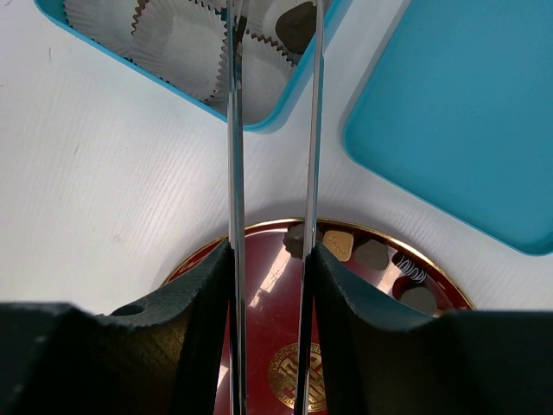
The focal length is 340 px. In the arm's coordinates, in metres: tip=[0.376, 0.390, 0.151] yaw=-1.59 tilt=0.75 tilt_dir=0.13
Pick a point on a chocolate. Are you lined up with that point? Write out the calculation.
Chocolate: at (296, 25)
Spot straight below the gripper: (296, 208)
Offset right in the image ≈ 0.000 m
Offset up in the image ≈ 0.132 m
Image right, in the arm's axes = (cos(yaw), sin(yaw)) = (cos(-1.59), sin(-1.59)) = (-0.019, -1.000)
Image up, in the arm's axes = (-sin(yaw), cos(yaw)) = (1.000, -0.019)
Move = offset right × image right + offset up × image up = 0.000 × (-0.019, -1.000) + 0.132 × (1.000, -0.019) = (0.132, -0.003) m
New position = tip + move = (0.376, 0.390) + (0.132, -0.003) = (0.508, 0.387) m
Distance to move = √(0.132² + (-0.003)²) = 0.132 m
Lined up (within 0.02 m)? 0.132 ≥ 0.02, so no
